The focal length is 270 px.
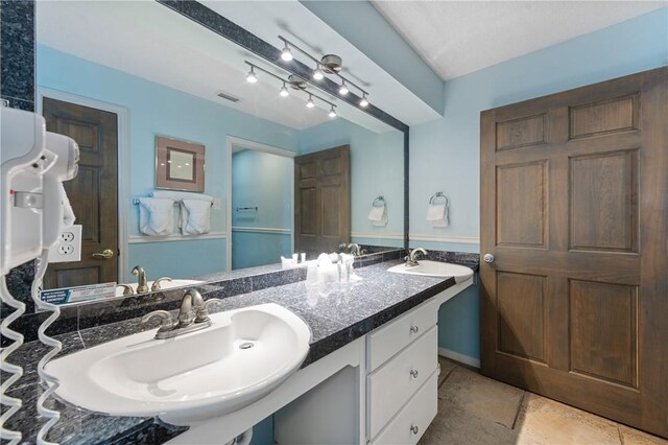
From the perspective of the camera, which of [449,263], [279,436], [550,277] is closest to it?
[279,436]

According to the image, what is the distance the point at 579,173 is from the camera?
1.64 metres

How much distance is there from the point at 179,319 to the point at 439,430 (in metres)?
1.52

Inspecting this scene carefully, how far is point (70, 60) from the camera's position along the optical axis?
0.84 metres

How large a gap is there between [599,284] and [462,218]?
2.83ft

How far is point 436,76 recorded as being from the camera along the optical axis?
7.04 ft

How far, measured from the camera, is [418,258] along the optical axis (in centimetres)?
234

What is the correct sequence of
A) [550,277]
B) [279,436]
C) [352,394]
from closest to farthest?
1. [352,394]
2. [279,436]
3. [550,277]

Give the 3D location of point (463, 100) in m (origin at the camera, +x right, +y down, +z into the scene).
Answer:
(1.02, -0.95, 2.14)

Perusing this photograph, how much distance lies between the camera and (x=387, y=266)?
2033mm

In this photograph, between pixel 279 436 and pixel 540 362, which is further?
pixel 540 362

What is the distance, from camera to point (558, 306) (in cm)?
171

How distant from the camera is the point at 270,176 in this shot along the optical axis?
1.56m

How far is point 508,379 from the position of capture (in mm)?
1884

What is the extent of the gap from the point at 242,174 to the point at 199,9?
26.1 inches

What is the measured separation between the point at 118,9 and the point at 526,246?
237 cm

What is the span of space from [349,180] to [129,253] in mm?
1439

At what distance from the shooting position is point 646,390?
1.47 metres

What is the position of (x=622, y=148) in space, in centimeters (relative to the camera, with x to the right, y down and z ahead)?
(159, -41, 152)

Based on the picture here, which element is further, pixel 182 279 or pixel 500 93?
pixel 500 93

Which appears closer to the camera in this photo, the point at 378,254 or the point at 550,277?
the point at 550,277

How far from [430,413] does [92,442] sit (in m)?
1.47

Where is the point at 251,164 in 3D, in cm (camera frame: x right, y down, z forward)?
(-43, -30, 142)
